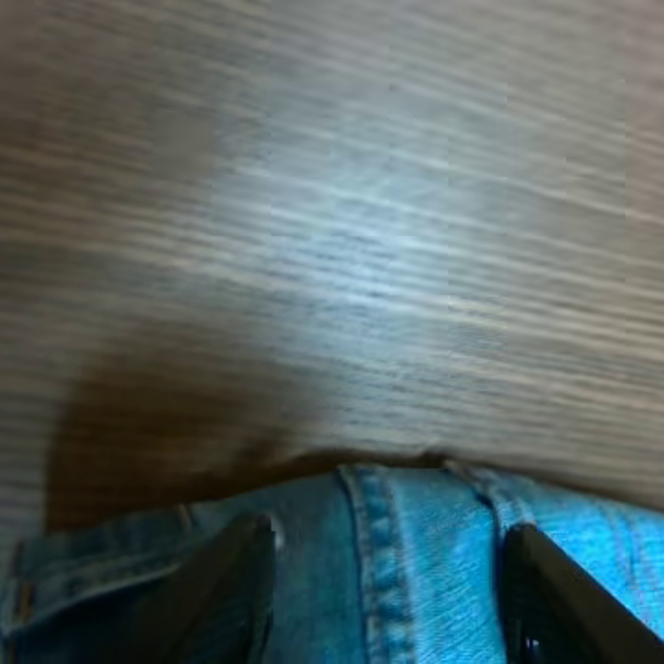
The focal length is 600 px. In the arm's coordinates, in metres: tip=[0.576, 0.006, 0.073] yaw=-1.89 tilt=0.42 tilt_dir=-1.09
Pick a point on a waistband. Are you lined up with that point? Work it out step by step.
Waistband: pixel (408, 498)
Spot straight below the gripper: (307, 412)
Gap right in the picture ~ 0.020 m
Gap up in the picture ~ -0.015 m
Picture right, in the arm's axes = (cos(yaw), sin(yaw)) = (cos(-1.89), sin(-1.89)) = (-0.314, -0.949)
Picture up, in the arm's axes = (-sin(yaw), cos(yaw)) = (0.949, -0.314)
Move = gap right * picture right + gap up * picture up = 0.020 * (-0.314, -0.949) + (-0.015) * (0.949, -0.314) = (-0.021, -0.014) m
Target = tip + move = (0.576, 0.006) + (-0.021, -0.014) = (0.555, -0.008) m
Distance to move = sqrt((-0.021)**2 + (-0.014)**2) = 0.025 m
Lined up (within 0.02 m)? 0.025 >= 0.02, so no
